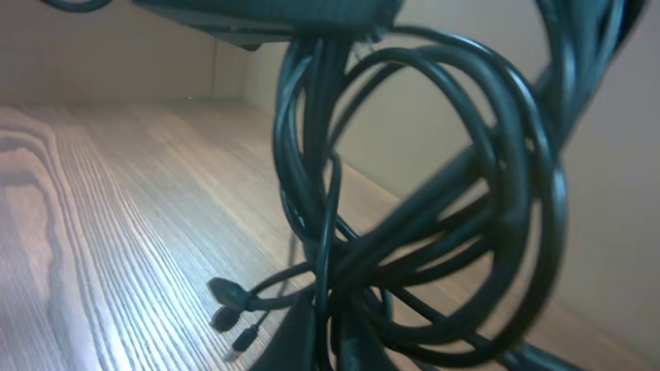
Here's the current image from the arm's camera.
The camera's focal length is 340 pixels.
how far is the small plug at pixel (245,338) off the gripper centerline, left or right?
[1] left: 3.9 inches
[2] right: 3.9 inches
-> [1] left: 3.9 inches
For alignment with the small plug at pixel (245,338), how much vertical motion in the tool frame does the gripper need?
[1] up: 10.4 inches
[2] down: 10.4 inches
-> [2] down: 10.4 inches
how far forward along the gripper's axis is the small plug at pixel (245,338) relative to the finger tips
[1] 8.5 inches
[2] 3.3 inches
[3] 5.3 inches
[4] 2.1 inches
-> [1] 8.5 inches
